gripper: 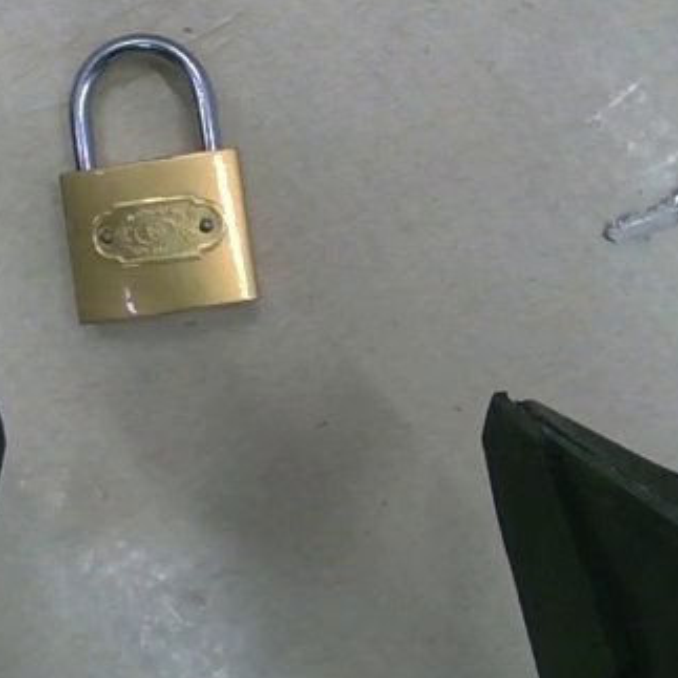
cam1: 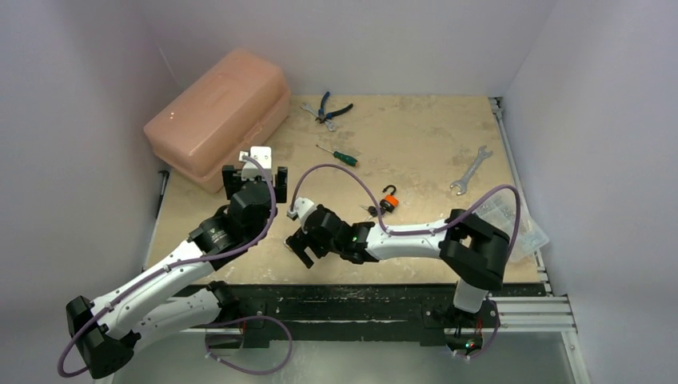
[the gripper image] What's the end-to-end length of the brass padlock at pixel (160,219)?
5.8 cm
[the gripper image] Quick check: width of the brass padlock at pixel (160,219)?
3.6 cm
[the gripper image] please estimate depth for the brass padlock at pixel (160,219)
18.2 cm
